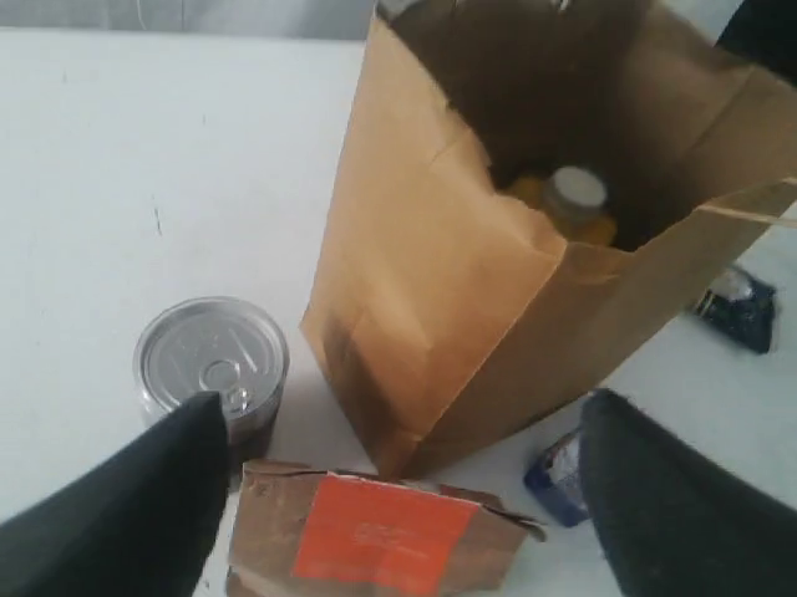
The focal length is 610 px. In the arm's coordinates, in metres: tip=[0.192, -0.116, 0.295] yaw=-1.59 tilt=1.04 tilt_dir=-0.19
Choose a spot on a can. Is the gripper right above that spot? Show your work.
Can: pixel (213, 363)
Spot straight below the gripper: below the image
Gap right in the image ≈ -0.045 m
Gap up in the image ≈ 0.104 m
Image right, in the arm's axes = (cos(yaw), sin(yaw)) = (cos(-1.59), sin(-1.59)) = (-0.019, -1.000)
Image up, in the arm's axes = (-sin(yaw), cos(yaw)) = (1.000, -0.019)
Move = gap right * image right + gap up * image up = -0.045 * (-0.019, -1.000) + 0.104 * (1.000, -0.019) = (0.105, 0.043) m
Goal = tip + move = (0.192, -0.116) + (0.105, 0.043) = (0.297, -0.073) m
Length of the move = sqrt(0.105^2 + 0.043^2) = 0.113 m
Lined up (within 0.02 m)? 0.113 >= 0.02, so no
